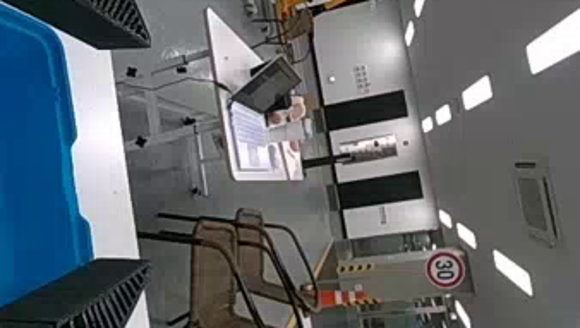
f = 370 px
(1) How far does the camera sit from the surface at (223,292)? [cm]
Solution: The depth of the surface at (223,292) is 167.0 centimeters.
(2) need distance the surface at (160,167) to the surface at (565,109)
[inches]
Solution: Straight-line distance, the surface at (160,167) to the surface at (565,109): 126.8 inches.
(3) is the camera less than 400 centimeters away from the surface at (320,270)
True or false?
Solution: False
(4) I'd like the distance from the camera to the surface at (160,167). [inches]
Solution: The distance between the lens and the surface at (160,167) is 82.0 inches.
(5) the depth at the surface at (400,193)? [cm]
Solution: In camera coordinates, the surface at (400,193) has a depth of 894.5 centimeters.
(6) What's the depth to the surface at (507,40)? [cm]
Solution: The depth of the surface at (507,40) is 391.2 centimeters.
